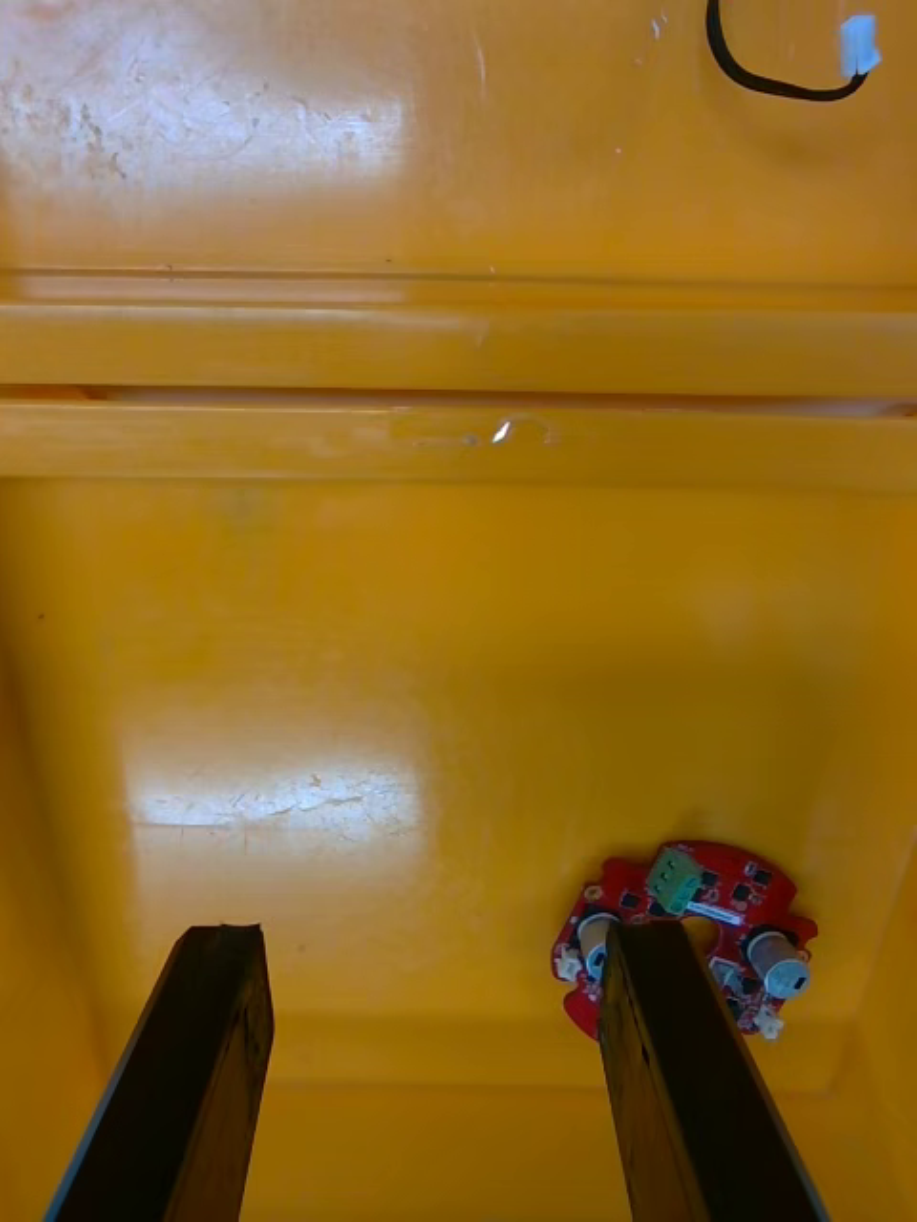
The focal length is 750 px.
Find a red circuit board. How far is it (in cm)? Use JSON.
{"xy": [740, 898], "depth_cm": 25.8}
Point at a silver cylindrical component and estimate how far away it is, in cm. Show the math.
Pixel: (782, 969)
Opposite edges: (759, 975), (799, 952)
Size in pixels = √((799 − 759)² + (975 − 952)²) = 46 px
Real size ≈ 1.6 cm
Depth = focal length × real size ÷ size in pixels = 750 × 1.6 ÷ 46 = 26.1 cm
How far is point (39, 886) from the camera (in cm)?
26.0
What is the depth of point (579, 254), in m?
0.19
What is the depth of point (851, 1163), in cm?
28.5
